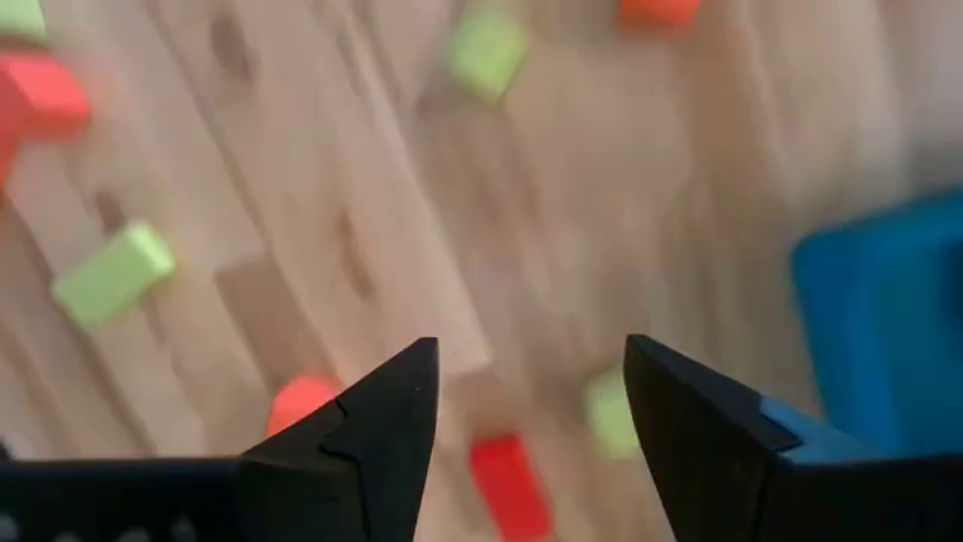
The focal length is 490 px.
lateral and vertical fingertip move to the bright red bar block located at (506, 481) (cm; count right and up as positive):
[-0.2, -15.1]
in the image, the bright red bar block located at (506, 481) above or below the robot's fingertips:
below
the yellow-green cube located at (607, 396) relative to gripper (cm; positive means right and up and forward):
[4.8, -8.9, 11.2]
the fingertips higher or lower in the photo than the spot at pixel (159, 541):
higher
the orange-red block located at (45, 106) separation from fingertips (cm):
27.3
